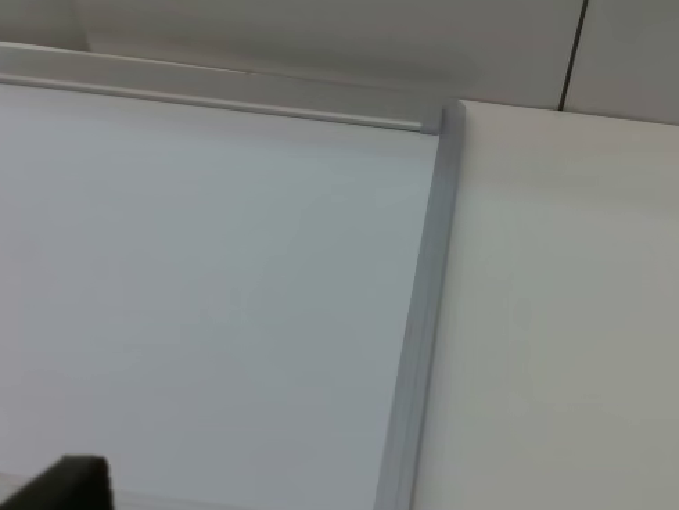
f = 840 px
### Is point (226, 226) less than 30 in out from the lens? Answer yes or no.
yes

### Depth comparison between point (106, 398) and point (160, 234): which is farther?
point (160, 234)

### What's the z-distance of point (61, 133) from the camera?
approx. 23.6 in

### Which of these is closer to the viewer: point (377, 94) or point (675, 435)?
point (675, 435)

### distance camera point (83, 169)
approx. 22.5 in

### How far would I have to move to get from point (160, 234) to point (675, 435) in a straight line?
approx. 12.5 in

